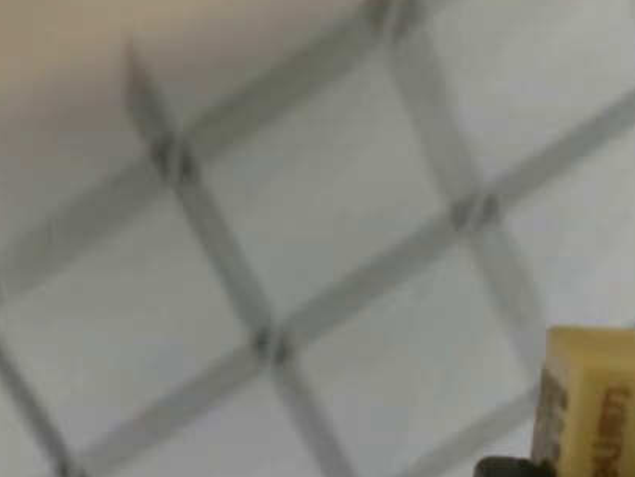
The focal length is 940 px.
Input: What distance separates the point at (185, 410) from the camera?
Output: approx. 20.7 cm
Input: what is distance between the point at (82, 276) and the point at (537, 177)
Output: approx. 10.1 cm
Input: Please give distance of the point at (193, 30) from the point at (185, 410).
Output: approx. 8.2 cm
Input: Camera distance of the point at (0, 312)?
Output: approx. 19.8 cm
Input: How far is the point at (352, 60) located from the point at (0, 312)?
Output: approx. 9.2 cm
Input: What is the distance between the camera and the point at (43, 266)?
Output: approx. 19.8 cm
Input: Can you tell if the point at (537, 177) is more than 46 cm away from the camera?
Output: no
